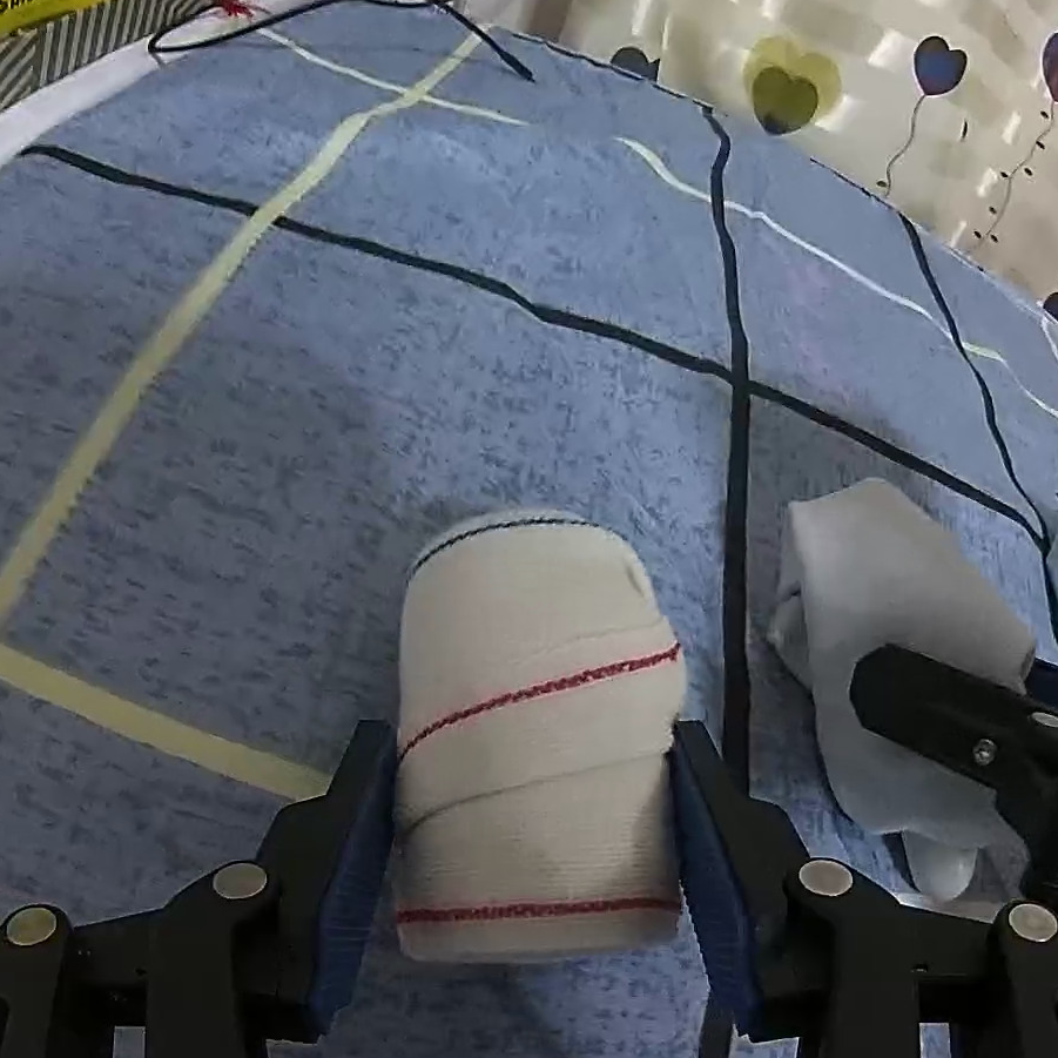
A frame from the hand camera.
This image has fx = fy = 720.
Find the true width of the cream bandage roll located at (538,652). Approximately 4.1 centimeters
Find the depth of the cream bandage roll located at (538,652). Approximately 10.4 centimeters
